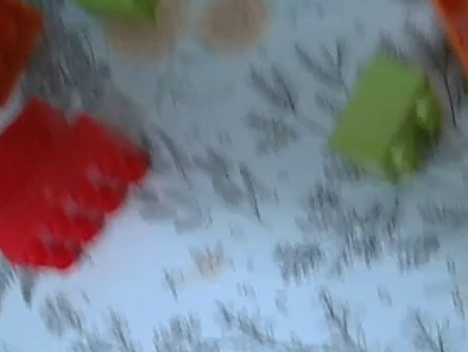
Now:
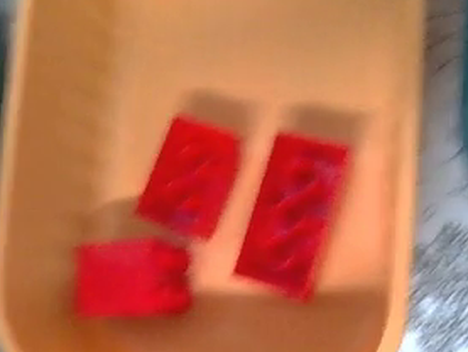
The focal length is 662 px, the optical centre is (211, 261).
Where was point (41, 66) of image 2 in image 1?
out of view
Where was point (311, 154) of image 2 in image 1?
out of view
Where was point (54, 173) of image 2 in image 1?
out of view
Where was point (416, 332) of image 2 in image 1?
out of view
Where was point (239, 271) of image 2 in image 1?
out of view
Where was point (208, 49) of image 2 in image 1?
out of view
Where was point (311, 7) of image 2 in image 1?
out of view
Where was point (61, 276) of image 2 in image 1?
out of view
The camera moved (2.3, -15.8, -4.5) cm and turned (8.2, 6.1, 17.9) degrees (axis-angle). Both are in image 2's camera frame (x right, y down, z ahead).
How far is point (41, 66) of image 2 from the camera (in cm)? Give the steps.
In image 1: out of view, so can't triangulate
Depth by eye ≈ 28.4 cm
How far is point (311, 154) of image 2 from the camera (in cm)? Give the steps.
In image 1: out of view, so can't triangulate
Depth by eye ≈ 26.8 cm
